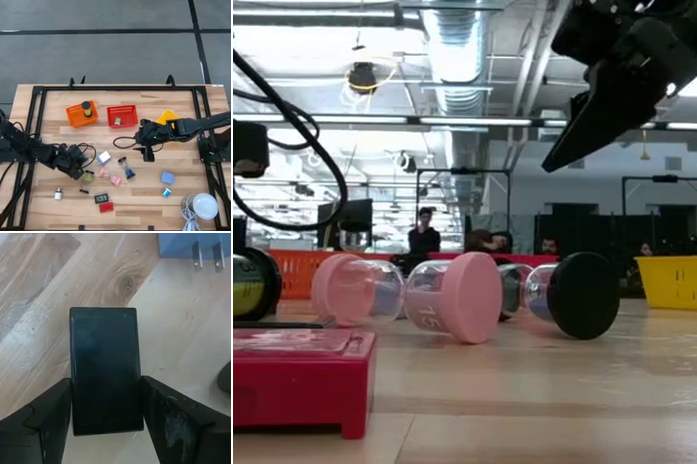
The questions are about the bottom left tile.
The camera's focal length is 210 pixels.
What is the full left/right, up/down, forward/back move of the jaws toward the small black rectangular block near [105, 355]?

left by 2 mm, up by 18 mm, back by 1 mm

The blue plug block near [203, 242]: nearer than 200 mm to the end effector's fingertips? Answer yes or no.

yes

